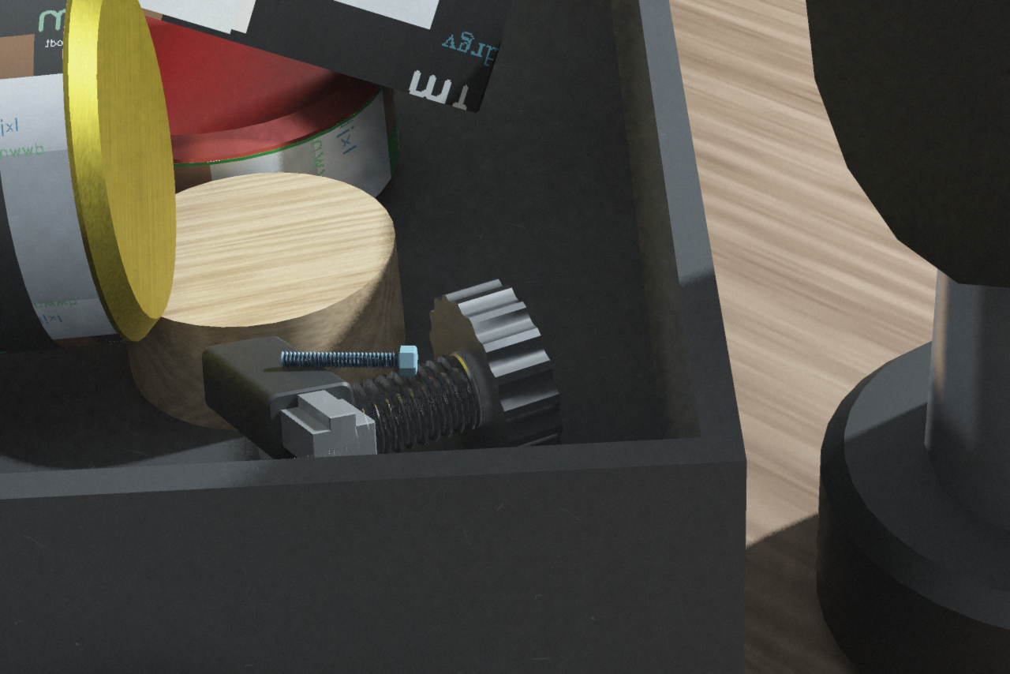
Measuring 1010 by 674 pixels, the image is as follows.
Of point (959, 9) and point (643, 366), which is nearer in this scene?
point (959, 9)

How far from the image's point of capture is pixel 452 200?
19.91 inches

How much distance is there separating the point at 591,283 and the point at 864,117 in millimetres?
155

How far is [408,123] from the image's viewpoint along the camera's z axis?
538 millimetres

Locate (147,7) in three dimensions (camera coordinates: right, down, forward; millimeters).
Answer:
(-77, -70, 450)

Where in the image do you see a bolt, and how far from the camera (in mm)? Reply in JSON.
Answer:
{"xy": [337, 360], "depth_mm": 376}

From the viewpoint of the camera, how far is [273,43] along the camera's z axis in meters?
0.458

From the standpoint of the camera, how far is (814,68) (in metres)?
0.332

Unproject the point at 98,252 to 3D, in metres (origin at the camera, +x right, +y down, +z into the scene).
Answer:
(-0.073, -0.015, 0.377)

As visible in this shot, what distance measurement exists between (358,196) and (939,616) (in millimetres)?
173

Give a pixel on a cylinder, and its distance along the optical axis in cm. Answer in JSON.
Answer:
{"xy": [271, 282], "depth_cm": 43.3}

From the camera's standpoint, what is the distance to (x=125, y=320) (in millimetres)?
393

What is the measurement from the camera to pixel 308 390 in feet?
1.202

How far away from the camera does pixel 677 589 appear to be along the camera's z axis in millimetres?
318

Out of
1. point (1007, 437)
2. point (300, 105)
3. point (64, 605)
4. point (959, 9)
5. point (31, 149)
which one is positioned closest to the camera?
point (959, 9)

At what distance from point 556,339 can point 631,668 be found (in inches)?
5.46

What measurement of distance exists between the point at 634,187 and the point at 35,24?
16.6 cm

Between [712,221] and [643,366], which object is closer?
[643,366]

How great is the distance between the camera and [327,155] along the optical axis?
480 millimetres
